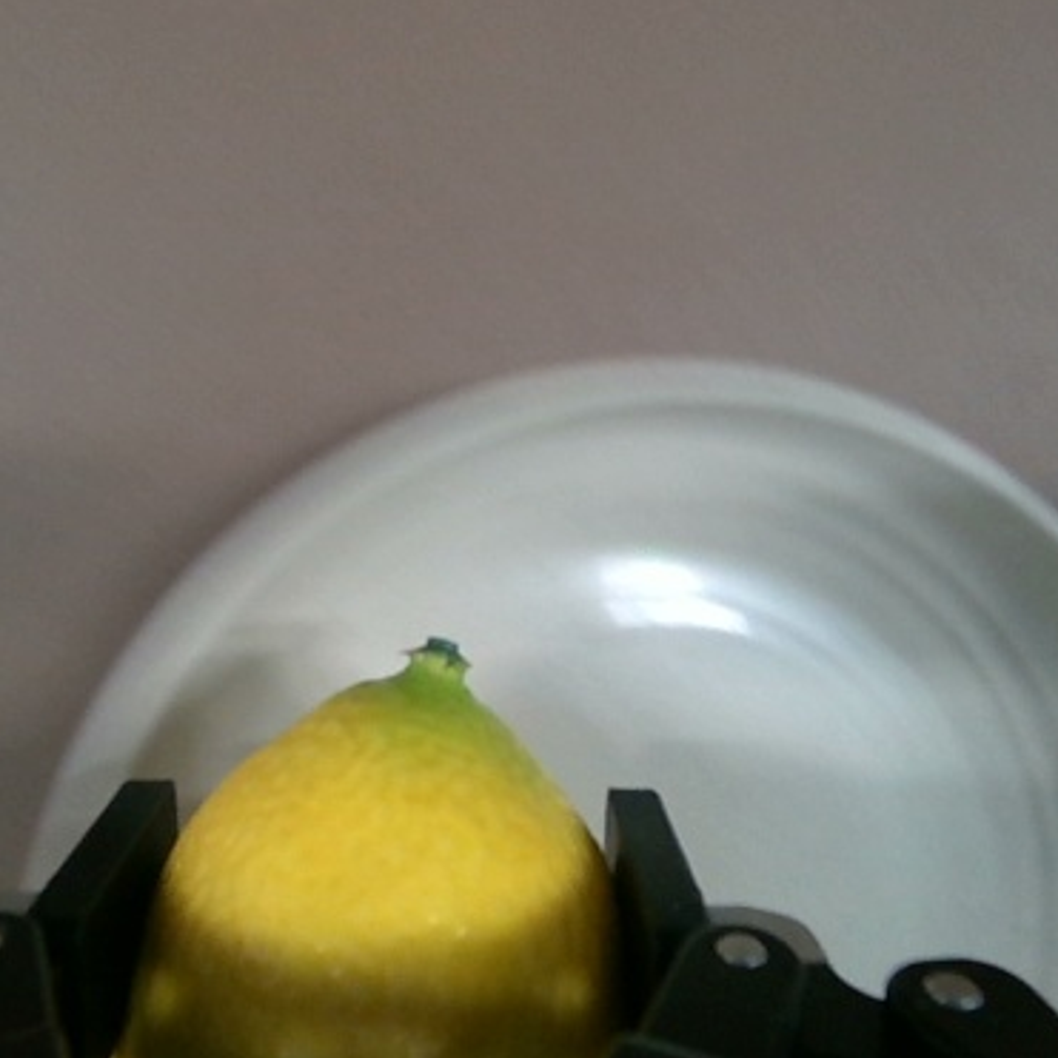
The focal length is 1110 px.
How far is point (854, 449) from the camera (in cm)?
18.0
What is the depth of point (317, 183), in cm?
18.9
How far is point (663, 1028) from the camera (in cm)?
9.5
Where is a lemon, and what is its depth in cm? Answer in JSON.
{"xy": [380, 913], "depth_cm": 11.8}
